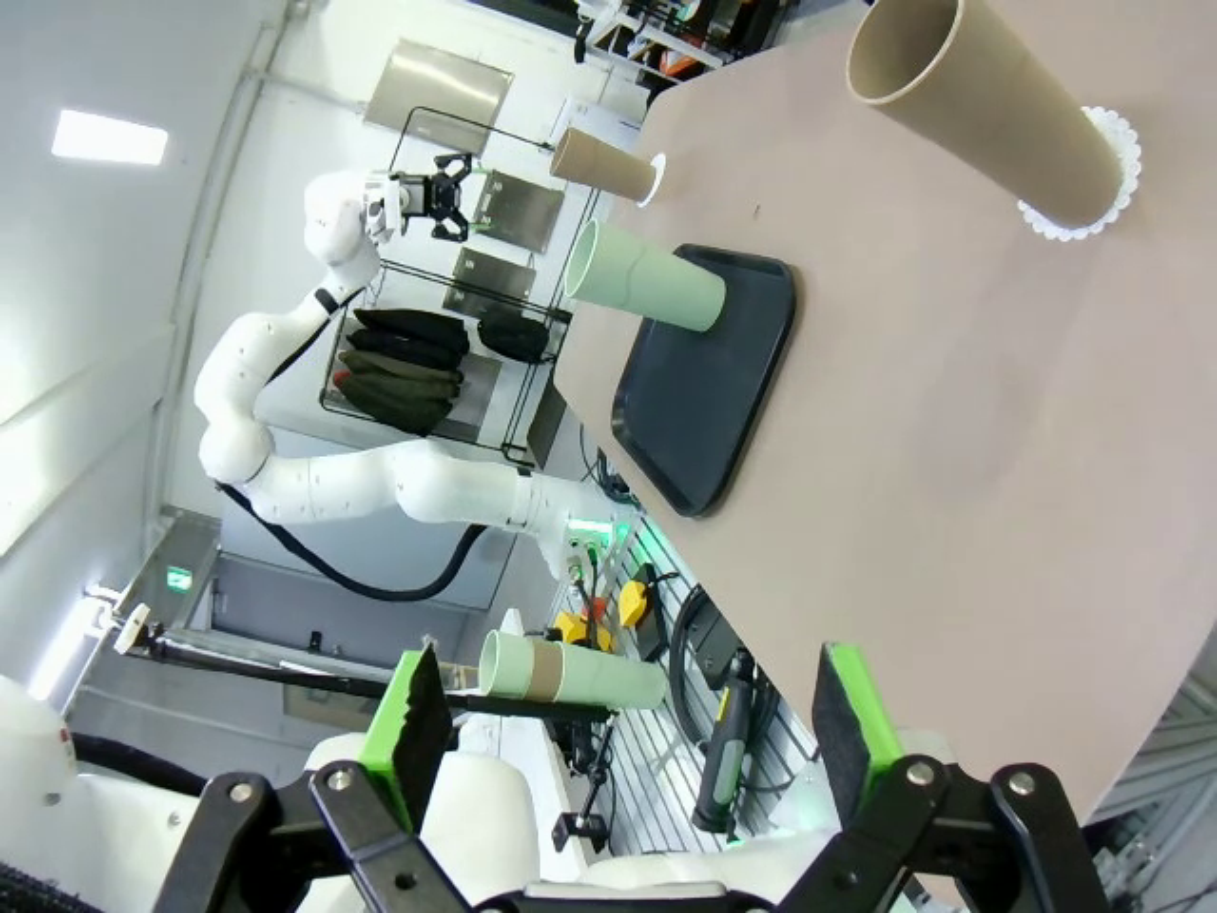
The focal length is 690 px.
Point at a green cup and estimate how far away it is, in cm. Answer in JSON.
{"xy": [618, 271], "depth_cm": 66.7}
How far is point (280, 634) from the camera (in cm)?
478.6
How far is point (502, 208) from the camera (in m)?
4.233
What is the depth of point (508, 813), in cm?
44.2
